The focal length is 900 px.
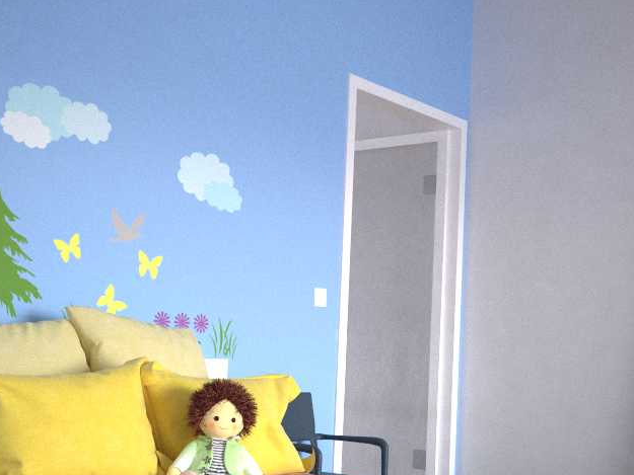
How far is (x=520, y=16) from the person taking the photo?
488cm

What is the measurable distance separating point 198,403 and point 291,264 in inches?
59.6

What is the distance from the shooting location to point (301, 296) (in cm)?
388

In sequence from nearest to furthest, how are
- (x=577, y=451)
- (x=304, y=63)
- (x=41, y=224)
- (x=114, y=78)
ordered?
(x=41, y=224) → (x=114, y=78) → (x=304, y=63) → (x=577, y=451)

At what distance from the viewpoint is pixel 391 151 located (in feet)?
16.9

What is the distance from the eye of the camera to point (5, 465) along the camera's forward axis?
2.08 meters

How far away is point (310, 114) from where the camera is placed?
157 inches

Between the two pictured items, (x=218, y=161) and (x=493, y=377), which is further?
(x=493, y=377)

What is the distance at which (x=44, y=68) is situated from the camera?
2.96m

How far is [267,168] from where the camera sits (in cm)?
375

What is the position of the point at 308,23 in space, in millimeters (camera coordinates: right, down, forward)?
(-37, -929, 3998)

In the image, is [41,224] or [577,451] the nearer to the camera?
[41,224]

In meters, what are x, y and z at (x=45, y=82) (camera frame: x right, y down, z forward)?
(-0.89, -0.51, 2.96)

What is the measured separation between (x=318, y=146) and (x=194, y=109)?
0.73 meters

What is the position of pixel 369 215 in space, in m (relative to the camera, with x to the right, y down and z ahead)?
(0.30, -0.13, 5.20)

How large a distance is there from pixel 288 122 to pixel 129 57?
2.79 feet

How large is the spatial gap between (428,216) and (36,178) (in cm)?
256

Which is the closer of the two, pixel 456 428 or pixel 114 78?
pixel 114 78

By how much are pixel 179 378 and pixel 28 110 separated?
1030 mm

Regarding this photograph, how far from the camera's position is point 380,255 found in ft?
16.8

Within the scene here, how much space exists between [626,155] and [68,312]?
2865mm

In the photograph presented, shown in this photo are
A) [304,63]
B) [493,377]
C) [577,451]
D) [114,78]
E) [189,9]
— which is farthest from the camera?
[493,377]

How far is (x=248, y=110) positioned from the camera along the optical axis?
12.1 ft
